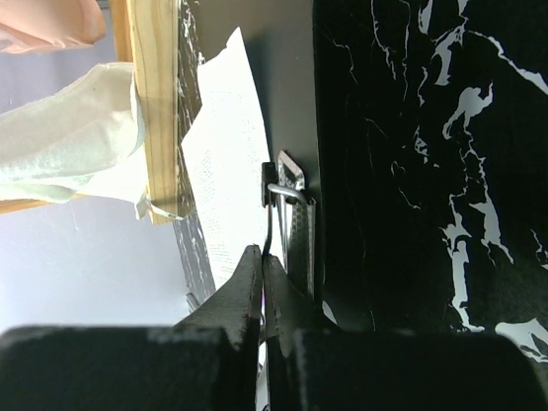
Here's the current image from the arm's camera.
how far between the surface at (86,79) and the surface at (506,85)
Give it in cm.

57.4

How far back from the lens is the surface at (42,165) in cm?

51.0

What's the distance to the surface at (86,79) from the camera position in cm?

55.2

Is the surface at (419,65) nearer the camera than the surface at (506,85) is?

no

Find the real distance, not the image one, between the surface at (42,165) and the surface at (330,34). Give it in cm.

47.0

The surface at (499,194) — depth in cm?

12.2

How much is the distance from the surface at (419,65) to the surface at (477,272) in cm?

7.6

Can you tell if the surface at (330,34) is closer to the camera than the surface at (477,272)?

no

